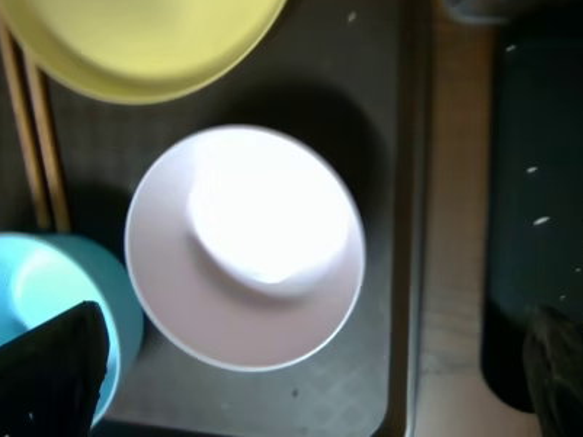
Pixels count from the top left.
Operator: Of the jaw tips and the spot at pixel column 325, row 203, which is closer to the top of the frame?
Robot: the spot at pixel column 325, row 203
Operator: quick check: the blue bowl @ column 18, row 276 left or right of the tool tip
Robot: left
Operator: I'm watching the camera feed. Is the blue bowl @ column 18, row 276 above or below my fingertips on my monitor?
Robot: above
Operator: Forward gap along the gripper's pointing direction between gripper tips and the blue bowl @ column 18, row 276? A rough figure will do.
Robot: 17cm
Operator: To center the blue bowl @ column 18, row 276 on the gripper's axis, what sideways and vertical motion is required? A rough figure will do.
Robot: left 19cm, down 11cm
